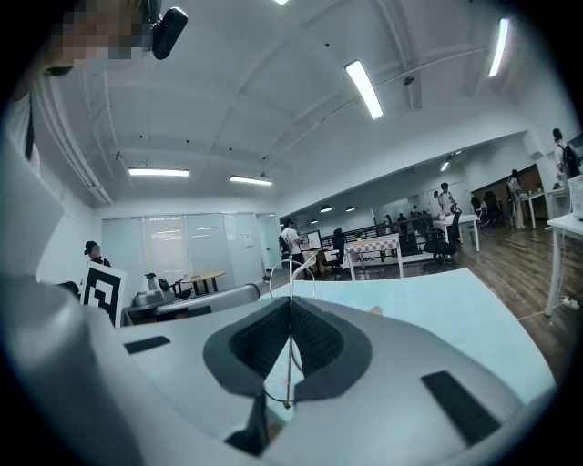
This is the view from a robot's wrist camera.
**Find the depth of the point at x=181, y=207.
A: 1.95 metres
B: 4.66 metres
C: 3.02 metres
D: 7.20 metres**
C

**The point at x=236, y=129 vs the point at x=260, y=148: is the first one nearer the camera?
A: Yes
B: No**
A

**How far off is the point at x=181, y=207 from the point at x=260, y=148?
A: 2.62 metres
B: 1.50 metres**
A

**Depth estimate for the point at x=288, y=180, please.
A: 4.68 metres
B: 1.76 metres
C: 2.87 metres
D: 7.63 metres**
A

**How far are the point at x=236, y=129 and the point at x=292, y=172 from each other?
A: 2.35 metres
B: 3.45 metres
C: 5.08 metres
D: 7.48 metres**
A

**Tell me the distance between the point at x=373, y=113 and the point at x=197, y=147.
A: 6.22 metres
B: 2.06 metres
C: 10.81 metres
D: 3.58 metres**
D

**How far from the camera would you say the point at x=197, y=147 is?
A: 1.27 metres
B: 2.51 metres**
B

